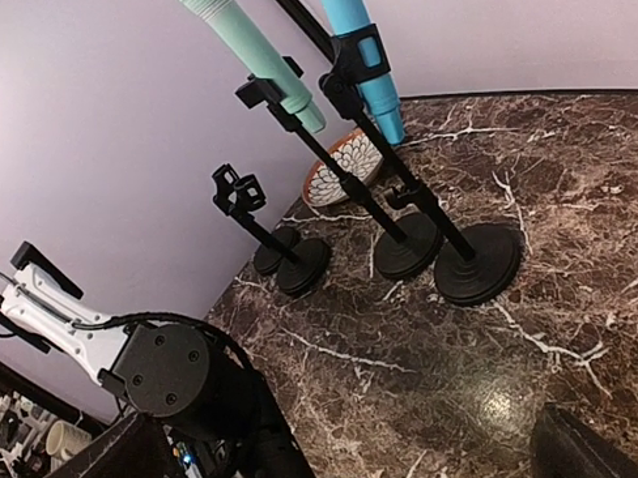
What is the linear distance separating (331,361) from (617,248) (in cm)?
38.0

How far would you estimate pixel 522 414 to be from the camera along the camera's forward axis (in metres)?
0.36

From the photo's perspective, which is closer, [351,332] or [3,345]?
[351,332]

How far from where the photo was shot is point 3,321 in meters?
0.38

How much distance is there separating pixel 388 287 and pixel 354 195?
14.0cm

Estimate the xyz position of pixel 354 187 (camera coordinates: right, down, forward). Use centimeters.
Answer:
(4.4, -6.3, 54.5)

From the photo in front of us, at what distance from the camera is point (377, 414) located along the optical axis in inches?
18.88

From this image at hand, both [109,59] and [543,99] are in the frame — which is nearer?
[543,99]

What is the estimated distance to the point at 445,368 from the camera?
1.504 ft

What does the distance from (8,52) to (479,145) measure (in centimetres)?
87.0

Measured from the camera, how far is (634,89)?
0.50 meters

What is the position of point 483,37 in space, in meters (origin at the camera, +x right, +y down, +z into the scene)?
(0.265, -0.328, 0.644)

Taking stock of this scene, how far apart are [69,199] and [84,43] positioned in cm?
30.4

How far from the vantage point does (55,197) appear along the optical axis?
77.0cm

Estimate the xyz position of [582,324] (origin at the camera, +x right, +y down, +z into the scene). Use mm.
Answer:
(251, 86, 375)

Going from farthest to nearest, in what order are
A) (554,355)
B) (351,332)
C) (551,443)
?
(351,332) > (554,355) > (551,443)

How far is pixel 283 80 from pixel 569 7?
0.40m

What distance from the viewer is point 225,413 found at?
24.0 cm

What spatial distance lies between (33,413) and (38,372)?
1.726 ft

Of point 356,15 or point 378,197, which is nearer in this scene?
point 356,15

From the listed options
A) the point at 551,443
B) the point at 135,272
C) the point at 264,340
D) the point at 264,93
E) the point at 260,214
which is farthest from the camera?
the point at 260,214

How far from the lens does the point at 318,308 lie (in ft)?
2.22

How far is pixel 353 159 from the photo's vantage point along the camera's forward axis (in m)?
0.89
